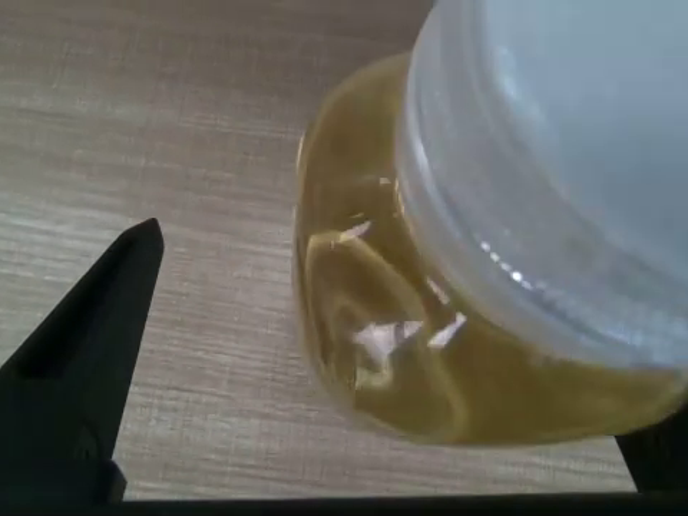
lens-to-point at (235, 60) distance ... 0.238 metres
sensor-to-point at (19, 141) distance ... 0.209 metres
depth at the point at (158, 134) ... 0.219 metres
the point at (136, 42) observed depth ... 0.234 metres
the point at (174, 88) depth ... 0.228 metres
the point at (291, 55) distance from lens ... 0.243 metres
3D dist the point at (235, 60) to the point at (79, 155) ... 0.092 metres
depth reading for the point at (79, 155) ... 0.211 metres
